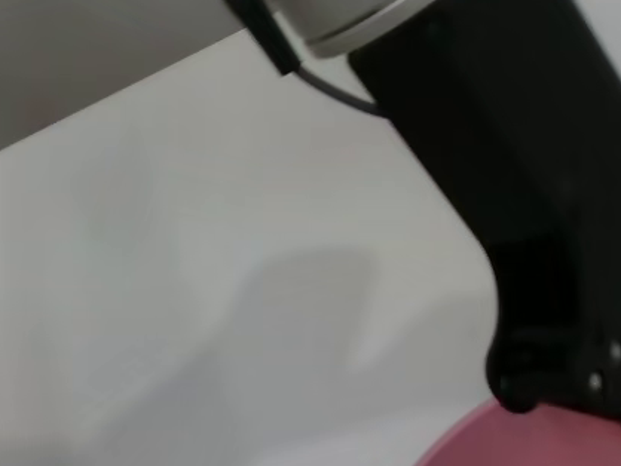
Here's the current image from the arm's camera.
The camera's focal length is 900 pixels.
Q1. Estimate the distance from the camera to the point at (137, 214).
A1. 600 mm

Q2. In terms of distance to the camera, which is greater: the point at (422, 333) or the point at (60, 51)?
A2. The point at (60, 51)

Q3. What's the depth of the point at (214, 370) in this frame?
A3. 479 mm

